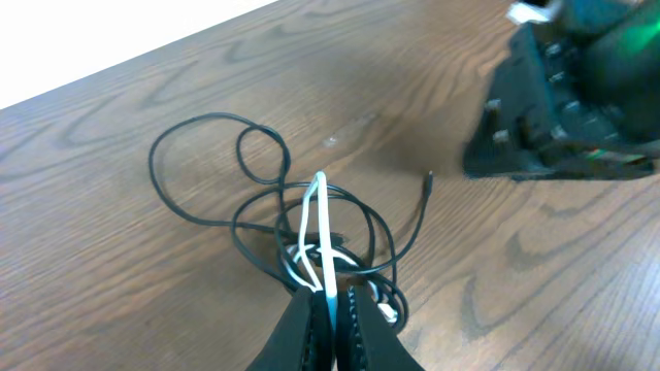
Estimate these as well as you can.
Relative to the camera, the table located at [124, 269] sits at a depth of 0.327 m.
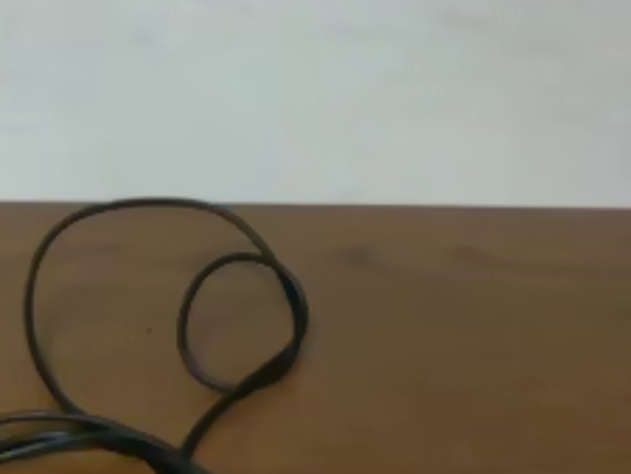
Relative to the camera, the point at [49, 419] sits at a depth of 0.388 m.
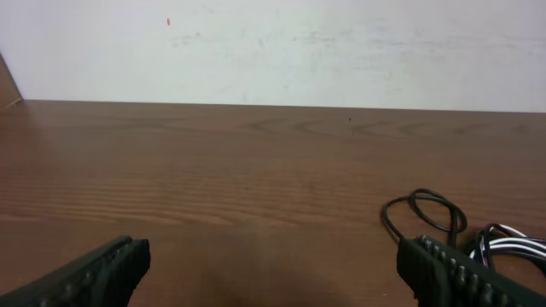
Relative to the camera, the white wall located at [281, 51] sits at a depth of 0.553 m.
